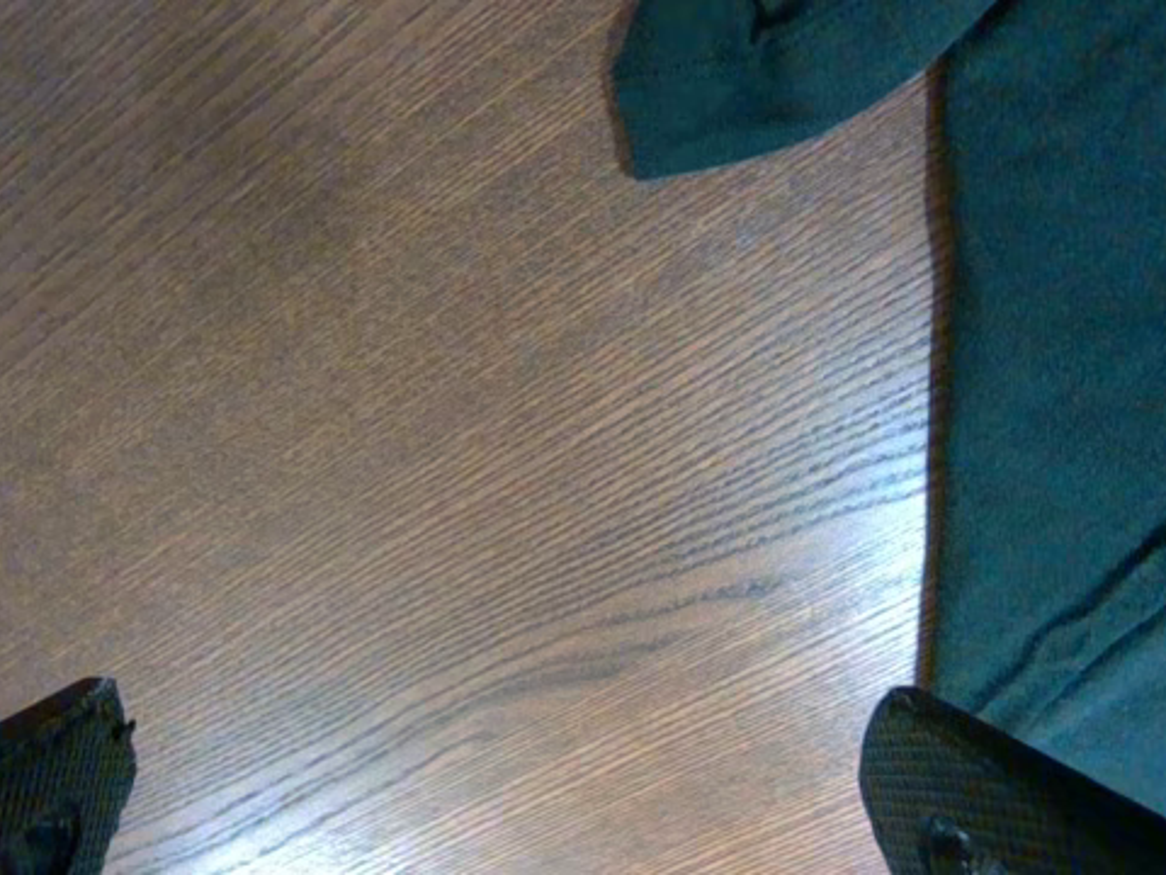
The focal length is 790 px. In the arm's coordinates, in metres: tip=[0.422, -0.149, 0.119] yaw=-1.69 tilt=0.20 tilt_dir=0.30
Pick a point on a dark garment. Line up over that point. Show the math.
Dark garment: at (1111, 518)
Where the gripper would land: (536, 452)
Error right in the picture ≈ 0.151 m
Error up in the picture ≈ -0.014 m
Picture right, in the arm's axes = (cos(yaw), sin(yaw)) = (cos(-1.69), sin(-1.69)) = (-0.119, -0.993)
Picture up, in the arm's axes = (-sin(yaw), cos(yaw)) = (0.993, -0.119)
Move = error right × picture right + error up × picture up = 0.151 × (-0.119, -0.993) + (-0.014) × (0.993, -0.119) = (-0.032, -0.148) m
Target = tip + move = (0.422, -0.149) + (-0.032, -0.148) = (0.390, -0.297) m
Distance to move = √((-0.032)² + (-0.148)²) = 0.151 m
Lined up before moving (within 0.02 m)? 0.151 ≥ 0.02, so no
